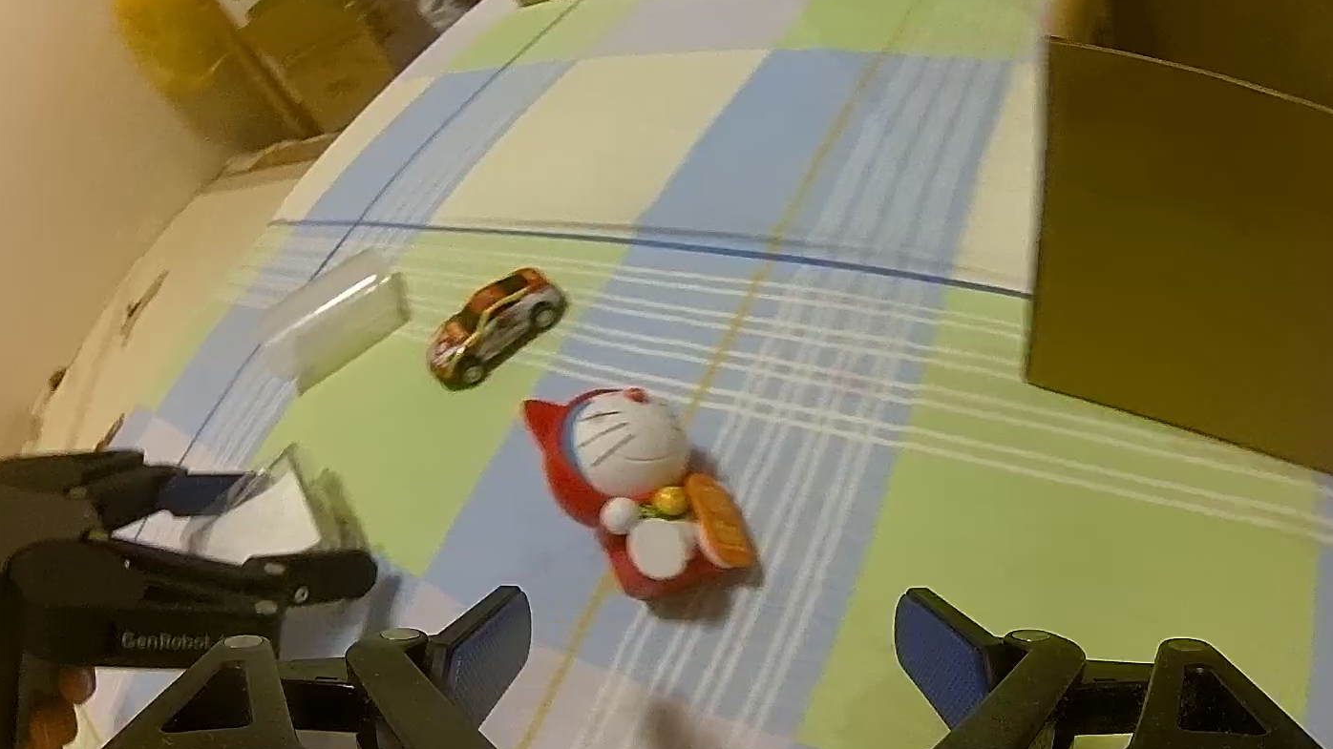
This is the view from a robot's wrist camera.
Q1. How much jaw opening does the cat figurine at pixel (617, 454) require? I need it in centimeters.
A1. about 3.9 centimeters

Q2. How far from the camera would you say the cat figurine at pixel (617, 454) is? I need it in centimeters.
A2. about 20.1 centimeters

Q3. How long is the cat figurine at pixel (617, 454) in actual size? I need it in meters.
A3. about 0.065 meters

